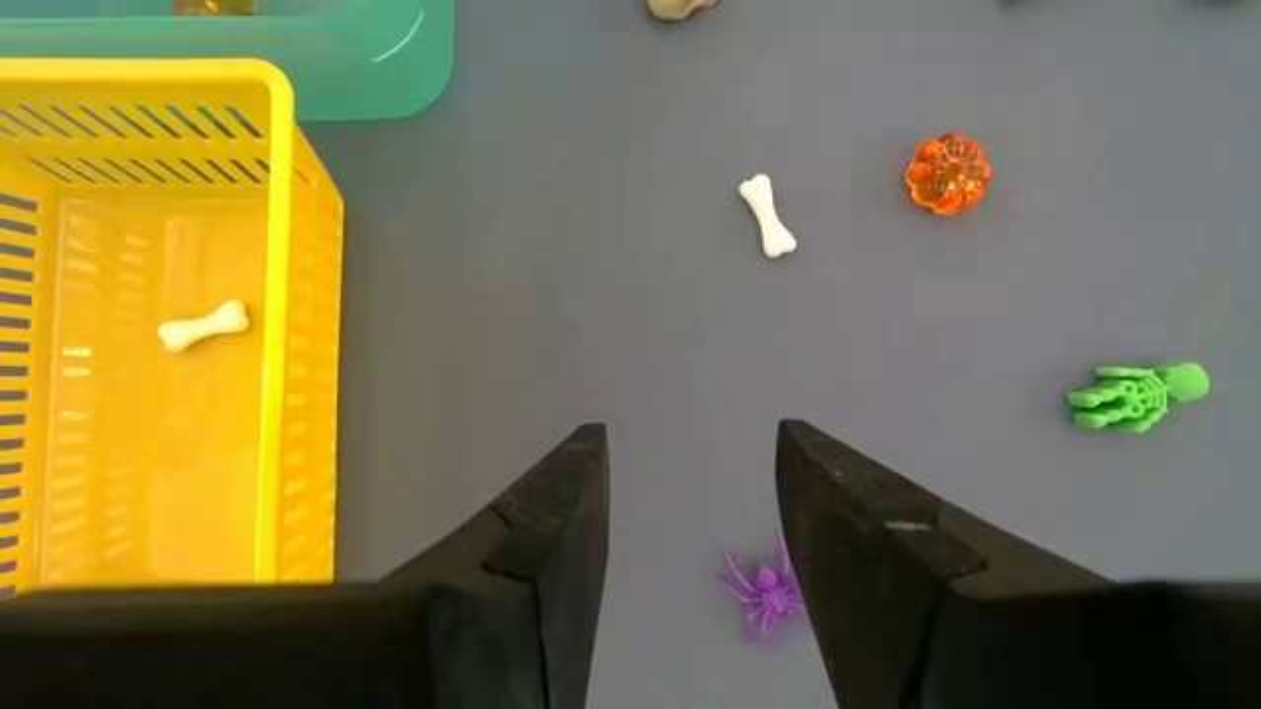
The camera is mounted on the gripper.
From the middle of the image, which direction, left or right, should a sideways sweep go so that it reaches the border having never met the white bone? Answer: right
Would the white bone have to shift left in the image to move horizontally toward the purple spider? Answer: no
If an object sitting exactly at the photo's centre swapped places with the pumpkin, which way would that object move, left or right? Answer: right
